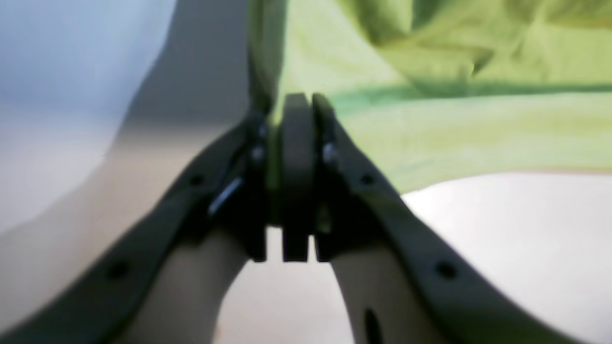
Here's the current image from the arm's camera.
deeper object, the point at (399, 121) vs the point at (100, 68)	the point at (399, 121)
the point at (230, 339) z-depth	20cm
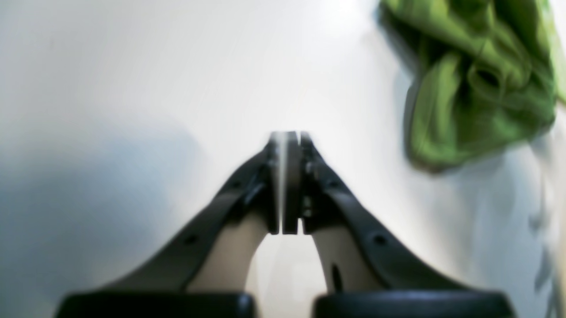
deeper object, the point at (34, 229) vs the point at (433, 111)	the point at (433, 111)
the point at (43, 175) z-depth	16cm
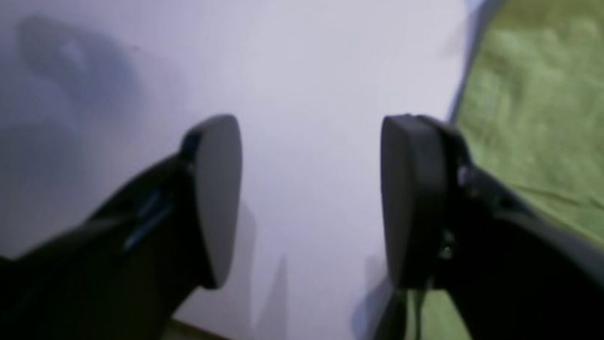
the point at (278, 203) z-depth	24cm
